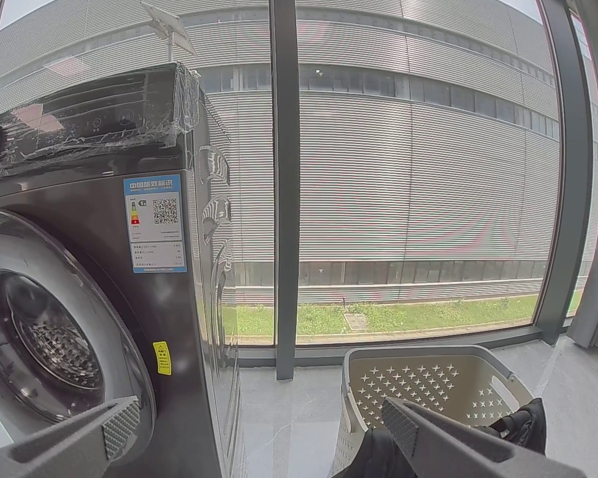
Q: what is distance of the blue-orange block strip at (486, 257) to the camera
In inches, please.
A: I can't answer that: there isn't a blue-orange block strip in the photo.
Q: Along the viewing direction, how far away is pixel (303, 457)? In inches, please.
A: 22.3 in
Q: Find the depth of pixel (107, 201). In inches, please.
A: 9.4 in
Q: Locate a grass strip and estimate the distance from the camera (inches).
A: (395, 317), 42.3 in
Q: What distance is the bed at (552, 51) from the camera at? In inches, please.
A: I can't tell, because I don't see any bed.
